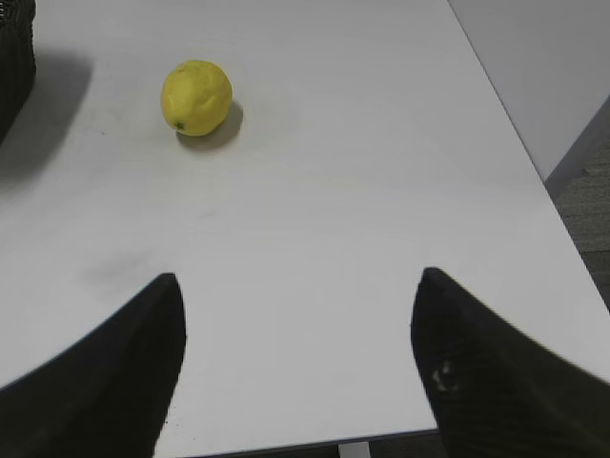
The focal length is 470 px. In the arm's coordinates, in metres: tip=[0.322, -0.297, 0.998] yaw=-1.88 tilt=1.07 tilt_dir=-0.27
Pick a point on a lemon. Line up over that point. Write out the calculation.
Lemon: pixel (197, 98)
Where the gripper would land: (320, 454)
Offset right in the picture ≈ -0.091 m
Offset up in the picture ≈ 0.260 m
Picture right, in the arm's axes = (cos(yaw), sin(yaw)) = (cos(-1.88), sin(-1.88)) = (-0.304, -0.953)
Picture up, in the arm's axes = (-sin(yaw), cos(yaw)) = (0.953, -0.304)
Move = offset right × picture right + offset up × picture up = -0.091 × (-0.304, -0.953) + 0.260 × (0.953, -0.304) = (0.275, 0.008) m
New position = tip + move = (0.322, -0.297) + (0.275, 0.008) = (0.597, -0.289) m
Length of the move = √(0.275² + 0.008²) = 0.275 m
Lined up already (within 0.02 m)? 0.275 ≥ 0.02, so no
